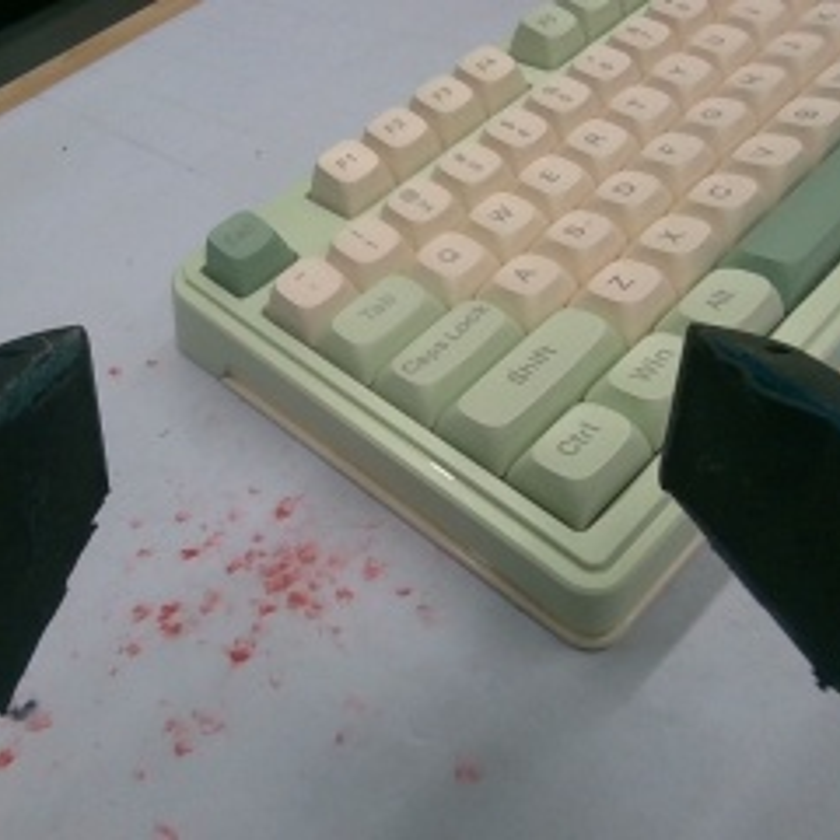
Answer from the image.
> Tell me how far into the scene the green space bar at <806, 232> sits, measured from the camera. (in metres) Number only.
0.163
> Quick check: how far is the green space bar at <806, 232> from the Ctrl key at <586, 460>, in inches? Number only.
3.1
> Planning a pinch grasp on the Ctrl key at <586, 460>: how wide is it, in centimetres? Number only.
2.3
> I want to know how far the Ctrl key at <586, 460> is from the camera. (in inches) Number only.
5.4
